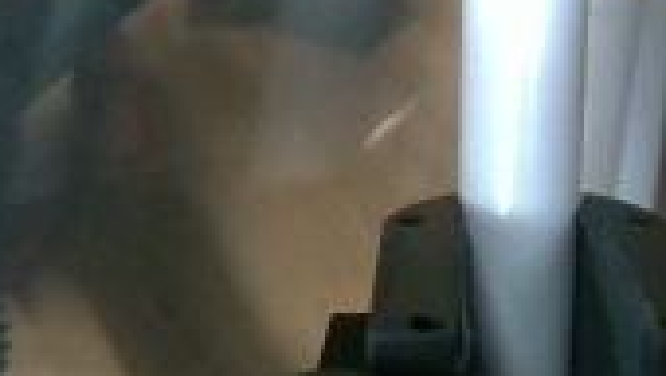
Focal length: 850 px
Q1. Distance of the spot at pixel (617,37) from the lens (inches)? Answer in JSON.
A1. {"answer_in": 5.1}

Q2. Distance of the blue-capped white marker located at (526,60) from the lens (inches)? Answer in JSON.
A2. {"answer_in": 3.7}

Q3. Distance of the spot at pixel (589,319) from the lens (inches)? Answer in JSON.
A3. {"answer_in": 3.6}

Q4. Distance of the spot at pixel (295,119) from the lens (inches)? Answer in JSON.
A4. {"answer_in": 7.7}

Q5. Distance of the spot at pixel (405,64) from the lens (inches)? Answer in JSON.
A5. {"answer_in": 7.2}

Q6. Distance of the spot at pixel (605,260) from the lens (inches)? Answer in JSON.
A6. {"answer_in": 3.4}

